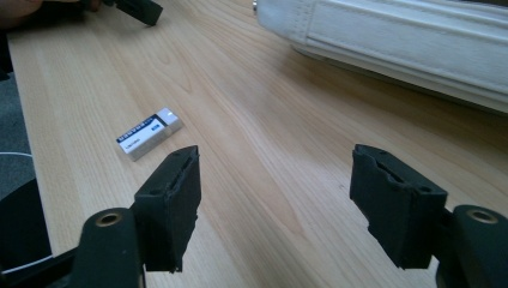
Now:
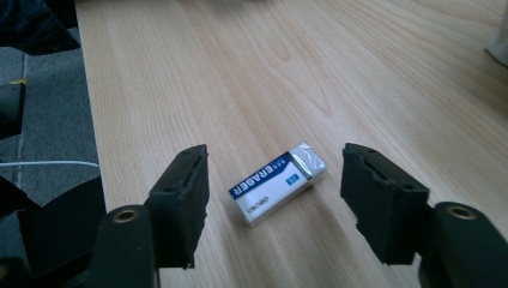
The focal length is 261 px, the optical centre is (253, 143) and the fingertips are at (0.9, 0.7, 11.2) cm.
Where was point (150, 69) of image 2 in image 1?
[70, 80]
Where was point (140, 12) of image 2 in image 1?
[62, 41]
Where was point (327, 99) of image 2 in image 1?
[190, 83]
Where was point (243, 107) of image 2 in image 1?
[135, 95]
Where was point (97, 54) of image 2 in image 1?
[27, 74]
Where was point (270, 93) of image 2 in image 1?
[154, 84]
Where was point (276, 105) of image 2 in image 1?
[157, 91]
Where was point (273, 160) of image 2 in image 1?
[145, 119]
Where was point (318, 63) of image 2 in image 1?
[188, 62]
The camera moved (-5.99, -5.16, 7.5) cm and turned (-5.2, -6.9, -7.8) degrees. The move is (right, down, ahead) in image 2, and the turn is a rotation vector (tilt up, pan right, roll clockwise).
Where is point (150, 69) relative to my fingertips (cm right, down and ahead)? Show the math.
Same point in image 1: (70, 80)
Lens distortion: small
With the camera's turn undone = (70, 80) rotated by (5.2, 6.9, 7.8) degrees = (120, 38)
Disparity in y = 38 − 69 = -31 px
Pixels from centre = 38 − 143 = -105 px
Depth = (focal length × move down − pixels from centre × move ahead) / disparity = (261 × (-5.16) − (-105) × 7.5) / (-31) = (-1346.76 − (-787.5)) / (-31) = -559.26 / (-31) = 18.0 cm
Right of the camera = (x − centre x) × depth / focal length = (150 − 253) × 18.0 / 261 = -7.1 cm
Down from the camera = (y − centre y) × depth / focal length = (69 − 143) × 18.0 / 261 = -5.1 cm
Offset = (right, down, depth) − fingertips = (-7.1, -5.1, 18.0) − (0.9, 0.7, 11.2) = (-8.0, -5.8, 6.8) cm
If I closed now, would that point be between the fingertips? no
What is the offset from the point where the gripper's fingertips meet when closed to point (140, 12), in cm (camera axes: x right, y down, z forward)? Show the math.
Same point in image 1: (62, 41)
Lens distortion: small, but the shift is too small to rely on once the turn is undone
Estimated depth ≈ 21.3 cm
Right of the camera = (x − centre x) × depth / focal length = (140 − 253) × 21.3 / 261 = -9.2 cm
Down from the camera = (y − centre y) × depth / focal length = (12 − 143) × 21.3 / 261 = -10.7 cm
Offset = (right, down, depth) − fingertips = (-9.2, -10.7, 21.3) − (0.9, 0.7, 11.2) = (-10.1, -11.4, 10.1) cm
If I closed now, would that point be between the fingertips? no
